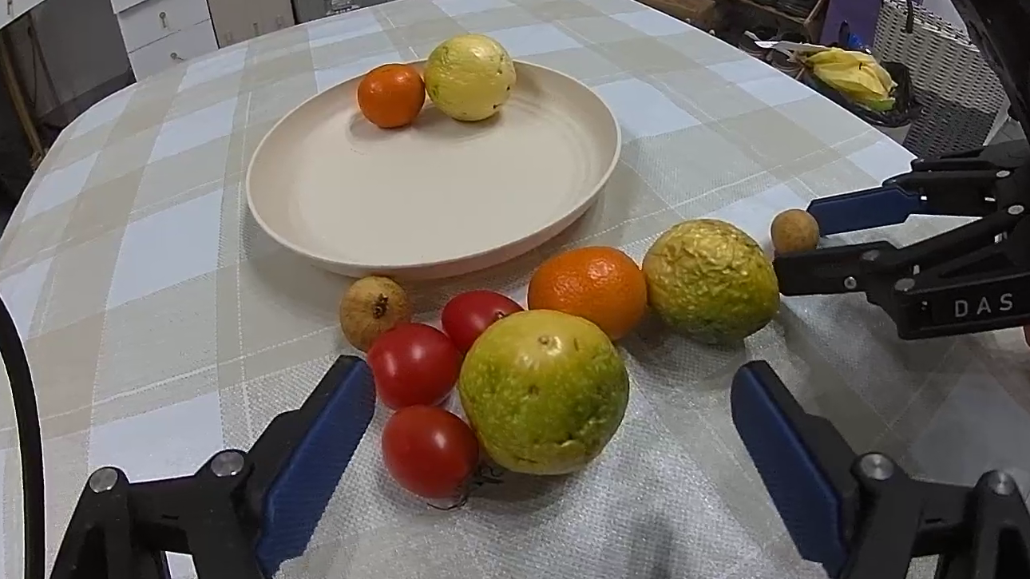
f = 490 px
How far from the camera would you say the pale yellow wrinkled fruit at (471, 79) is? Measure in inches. Looks like 12.5 inches.
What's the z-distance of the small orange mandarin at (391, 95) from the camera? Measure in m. Looks like 0.327 meters.
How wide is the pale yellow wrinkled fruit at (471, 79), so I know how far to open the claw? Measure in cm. About 6.3 centimeters across.
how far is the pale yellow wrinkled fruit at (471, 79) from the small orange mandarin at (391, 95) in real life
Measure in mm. My estimate is 60 millimeters.
